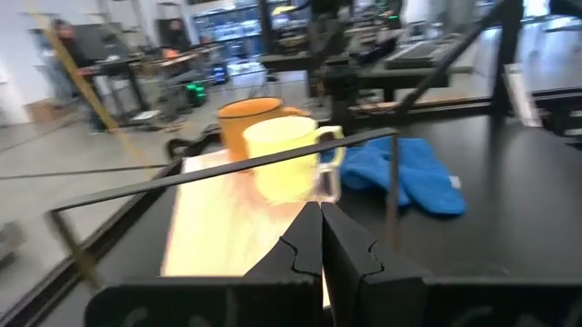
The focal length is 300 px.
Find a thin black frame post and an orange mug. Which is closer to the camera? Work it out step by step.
Thin black frame post: pixel (512, 14), depth ~ 62.0 cm
Orange mug: pixel (245, 113), depth ~ 46.0 cm
Compare the depths: 46.0 < 62.0
Closer: orange mug
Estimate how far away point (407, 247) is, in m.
0.34
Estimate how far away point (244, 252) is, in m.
0.31
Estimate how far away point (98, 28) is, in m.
3.82
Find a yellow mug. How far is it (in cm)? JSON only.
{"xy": [287, 178], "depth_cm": 29.6}
